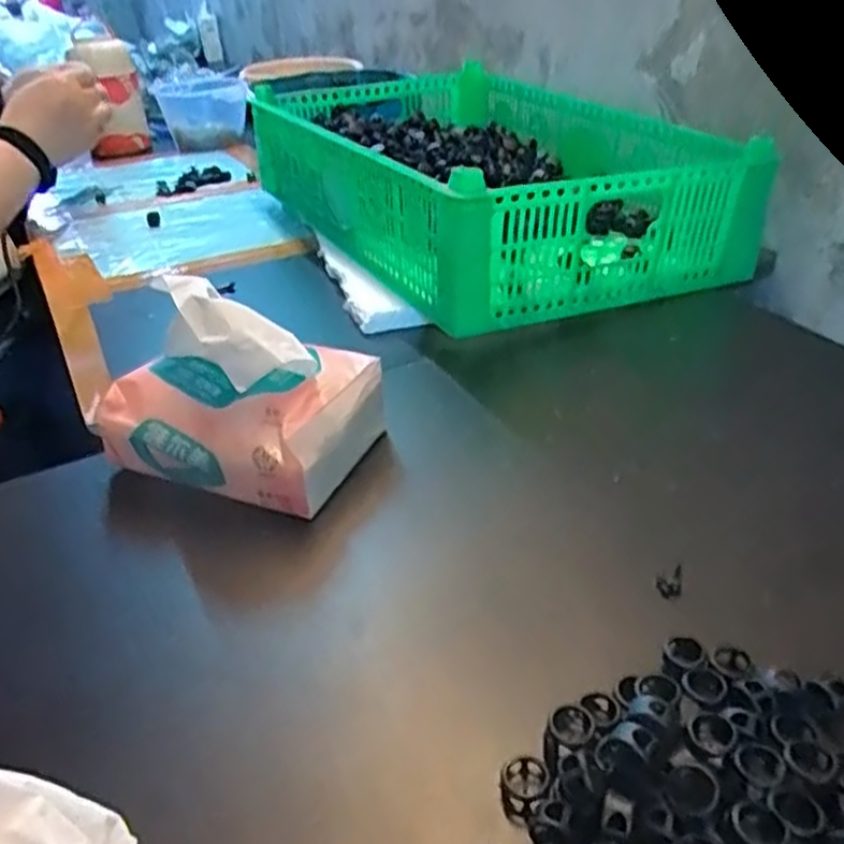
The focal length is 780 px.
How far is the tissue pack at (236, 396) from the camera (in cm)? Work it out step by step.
Edge pixels: (113, 381), (340, 485)
Physical size ≈ 14.0 cm
Apparent size = √((340 − 113)² + (485 − 381)²) = 250 px
Depth = focal length × physical size / apparent size = 780 × 14.0 / 250 = 43.7 cm
